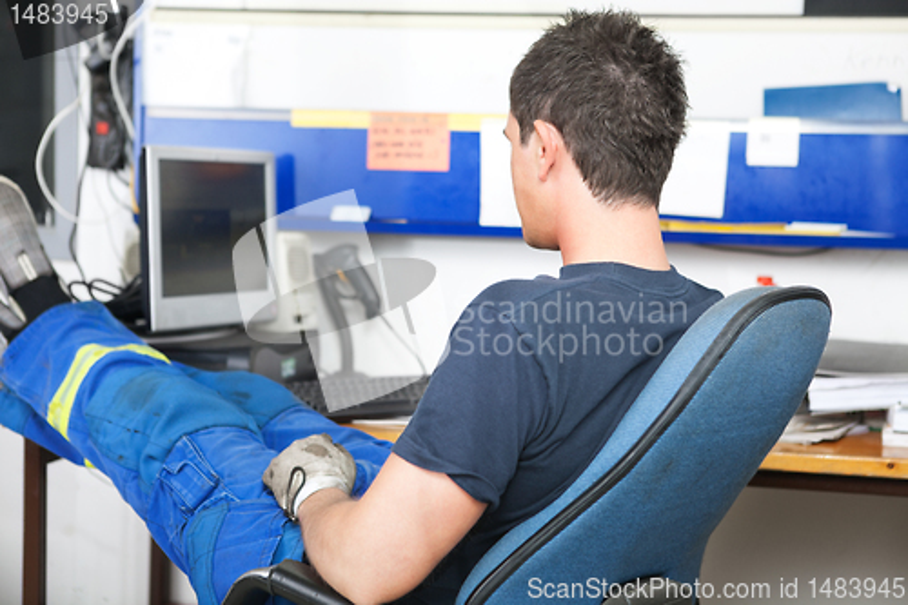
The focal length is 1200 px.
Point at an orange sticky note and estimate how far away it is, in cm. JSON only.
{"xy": [409, 142], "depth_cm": 246.0}
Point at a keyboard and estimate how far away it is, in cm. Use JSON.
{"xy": [362, 395], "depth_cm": 217.9}
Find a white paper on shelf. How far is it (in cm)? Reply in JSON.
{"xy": [496, 177], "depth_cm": 243.8}
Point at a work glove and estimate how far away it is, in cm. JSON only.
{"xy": [309, 471], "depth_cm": 167.4}
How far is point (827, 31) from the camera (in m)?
2.329
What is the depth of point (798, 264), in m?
2.382
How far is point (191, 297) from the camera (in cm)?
231.3
